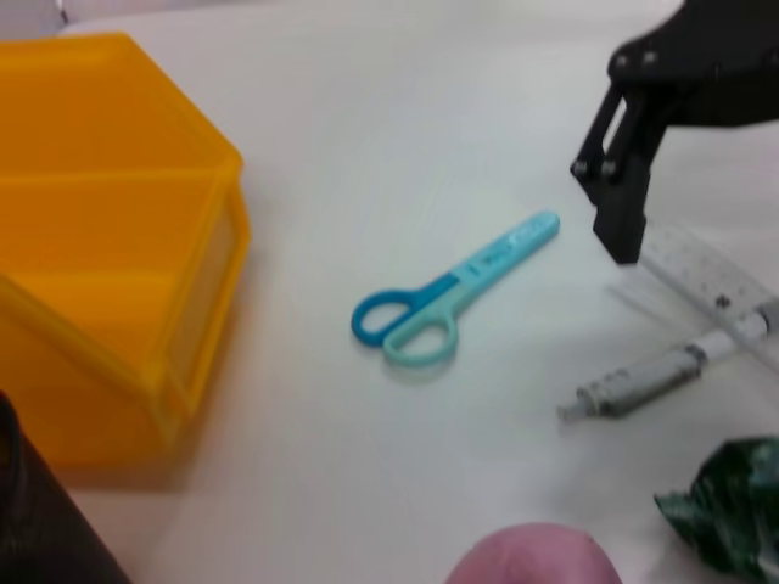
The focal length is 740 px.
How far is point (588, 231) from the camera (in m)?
0.371
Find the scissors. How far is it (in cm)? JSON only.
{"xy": [457, 293], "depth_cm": 33.7}
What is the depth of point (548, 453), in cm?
28.2
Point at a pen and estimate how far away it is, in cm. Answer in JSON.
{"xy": [657, 378], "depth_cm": 29.1}
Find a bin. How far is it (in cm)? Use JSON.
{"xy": [111, 243], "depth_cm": 36.3}
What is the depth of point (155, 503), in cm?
28.5
